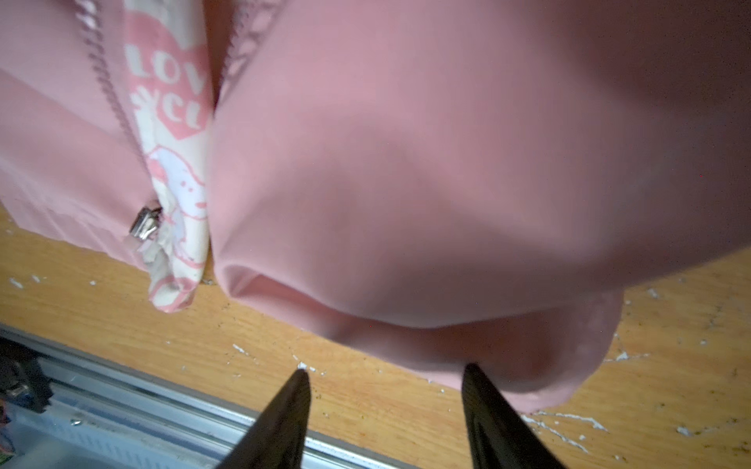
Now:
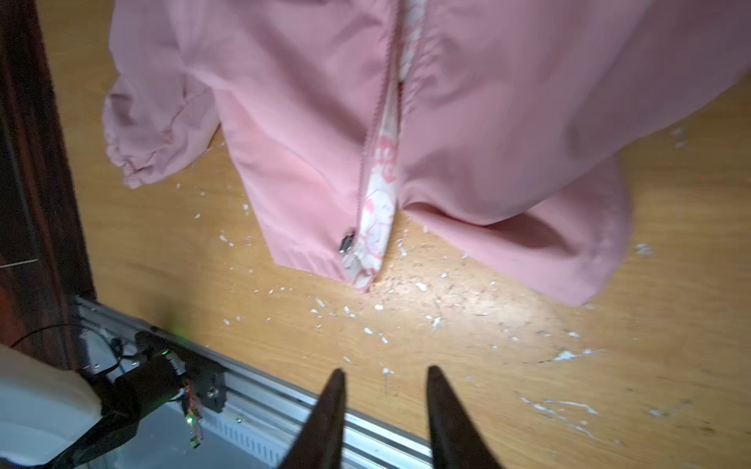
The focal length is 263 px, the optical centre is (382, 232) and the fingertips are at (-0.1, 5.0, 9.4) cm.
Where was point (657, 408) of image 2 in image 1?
[689, 426]
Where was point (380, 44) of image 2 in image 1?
out of view
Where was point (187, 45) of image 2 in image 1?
out of view
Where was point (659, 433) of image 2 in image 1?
[676, 451]
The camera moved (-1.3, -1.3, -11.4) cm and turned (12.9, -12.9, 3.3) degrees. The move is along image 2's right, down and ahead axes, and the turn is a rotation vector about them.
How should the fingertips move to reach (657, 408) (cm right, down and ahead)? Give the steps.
In image 1: (689, 426)
Lens distortion: small
With the camera's turn undone = (689, 426) rotated by (-12.9, 12.9, -3.3) degrees = (1069, 647)
Parallax in x = 1069 - 657 = 412 px
Pixels from centre = 1069 - 382 = 687 px
Depth = (focal length * move right - pixels from centre * move ahead) / parallax = (263 * (-1.3) - 687 * (-11.4)) / 412 = (-341.9 - (-7831.8)) / 412 = 7489.9 / 412 = 18.2 cm
Right of the camera ≈ 19.1 cm
Down from the camera ≈ 11.5 cm
Offset = (right, down, depth) - fingertips = (19.1, 11.5, 18.2) - (-0.1, 5.0, 9.4) = (19.2, 6.5, 8.8) cm
Between the fingers? no
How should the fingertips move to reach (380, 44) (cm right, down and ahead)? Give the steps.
In image 1: out of view, so can't triangulate
Depth ≈ 19.1 cm
Right of the camera ≈ -0.2 cm
Down from the camera ≈ -12.8 cm
Offset = (right, down, depth) - fingertips = (-0.2, -12.8, 19.1) - (-0.1, 5.0, 9.4) = (-0.1, -17.8, 9.7) cm
Between the fingers? no
